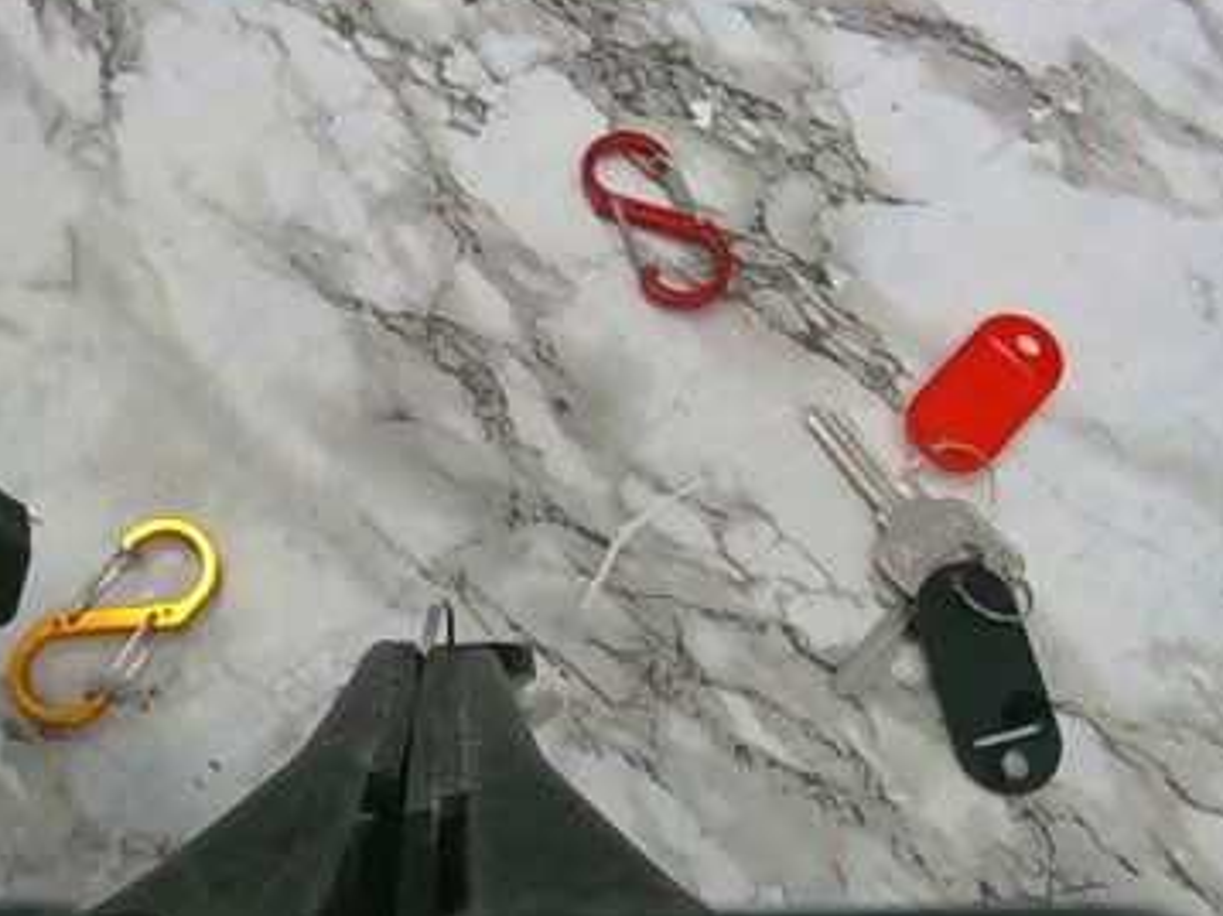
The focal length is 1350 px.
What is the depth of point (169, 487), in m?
0.293
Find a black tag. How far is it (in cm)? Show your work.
Pixel: (985, 678)
Edges: (950, 569), (1023, 790)
Span in pixels = sqrt((1023 - 950)**2 + (790 - 569)**2) = 233 px
Real span ~ 4.7 cm
Depth = focal length * real span / span in pixels = 1350 * 4.7 / 233 = 27.2 cm
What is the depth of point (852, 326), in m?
0.313
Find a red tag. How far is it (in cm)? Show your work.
Pixel: (965, 415)
Edges: (948, 359), (1019, 424)
Span in pixels = sqrt((1019 - 948)**2 + (424 - 359)**2) = 96 px
Real span ~ 2.1 cm
Depth = focal length * real span / span in pixels = 1350 * 2.1 / 96 = 29.5 cm
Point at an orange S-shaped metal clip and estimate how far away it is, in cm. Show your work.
Pixel: (76, 620)
Edges: (23, 713), (204, 532)
Span in pixels = sqrt((204 - 23)**2 + (713 - 532)**2) = 256 px
Real span ~ 5.1 cm
Depth = focal length * real span / span in pixels = 1350 * 5.1 / 256 = 26.9 cm
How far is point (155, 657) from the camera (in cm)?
27.9
